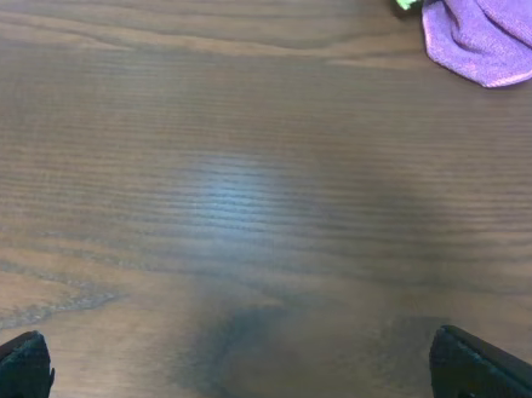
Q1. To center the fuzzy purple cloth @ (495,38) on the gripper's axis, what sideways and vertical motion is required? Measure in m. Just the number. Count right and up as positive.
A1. (+0.181, +0.072)

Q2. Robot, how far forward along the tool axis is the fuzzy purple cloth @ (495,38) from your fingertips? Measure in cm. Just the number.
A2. 22.6

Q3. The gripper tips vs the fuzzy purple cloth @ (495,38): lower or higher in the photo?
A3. lower

